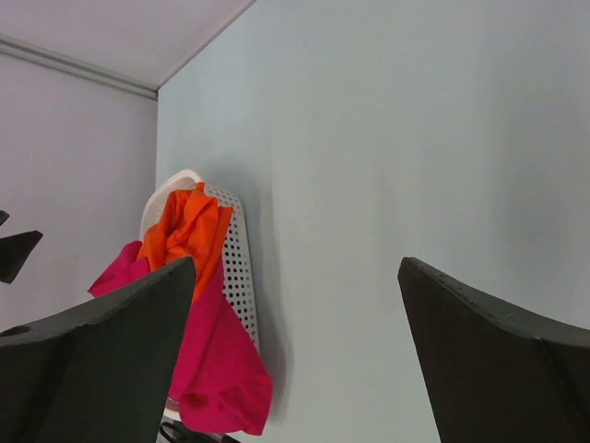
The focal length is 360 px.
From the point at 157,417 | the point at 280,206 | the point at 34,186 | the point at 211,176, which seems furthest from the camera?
the point at 34,186

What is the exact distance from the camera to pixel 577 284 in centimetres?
25.7

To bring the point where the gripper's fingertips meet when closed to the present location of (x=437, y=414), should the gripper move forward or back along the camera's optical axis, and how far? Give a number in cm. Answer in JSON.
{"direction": "back", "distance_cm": 3.7}

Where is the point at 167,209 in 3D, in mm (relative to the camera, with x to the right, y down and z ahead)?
(-183, -19, 499)

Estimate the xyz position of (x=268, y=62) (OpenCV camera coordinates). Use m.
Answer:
(-0.047, -0.248, 0.551)

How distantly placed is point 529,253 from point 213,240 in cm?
33.2

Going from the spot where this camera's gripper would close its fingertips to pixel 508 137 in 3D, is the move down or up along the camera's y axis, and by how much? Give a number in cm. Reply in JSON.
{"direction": "up", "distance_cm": 8.8}

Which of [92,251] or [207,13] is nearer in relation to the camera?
[207,13]

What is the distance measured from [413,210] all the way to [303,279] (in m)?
0.172

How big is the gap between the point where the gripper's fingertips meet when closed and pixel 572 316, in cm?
23.2

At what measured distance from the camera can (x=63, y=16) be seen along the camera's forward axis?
658 millimetres

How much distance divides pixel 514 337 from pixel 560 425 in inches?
0.62

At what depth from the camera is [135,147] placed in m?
0.893

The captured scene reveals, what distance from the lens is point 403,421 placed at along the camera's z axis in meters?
0.348

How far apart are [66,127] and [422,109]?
2.568ft

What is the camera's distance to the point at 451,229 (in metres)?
0.326

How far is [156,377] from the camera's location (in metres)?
0.111

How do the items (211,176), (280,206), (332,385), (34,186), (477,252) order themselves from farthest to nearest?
(34,186), (211,176), (280,206), (332,385), (477,252)

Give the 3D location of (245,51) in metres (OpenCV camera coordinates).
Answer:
(-0.090, -0.289, 0.601)

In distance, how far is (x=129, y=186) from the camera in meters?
0.874

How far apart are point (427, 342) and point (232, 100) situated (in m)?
0.580

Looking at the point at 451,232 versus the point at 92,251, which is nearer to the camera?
the point at 451,232

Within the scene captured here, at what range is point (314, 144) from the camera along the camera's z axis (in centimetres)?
46.4

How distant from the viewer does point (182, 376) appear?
41.8cm

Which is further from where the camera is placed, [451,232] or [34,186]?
[34,186]

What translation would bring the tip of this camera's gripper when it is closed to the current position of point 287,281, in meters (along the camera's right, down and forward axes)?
(-0.015, 0.060, 0.336)

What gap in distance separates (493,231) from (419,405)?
0.578 feet
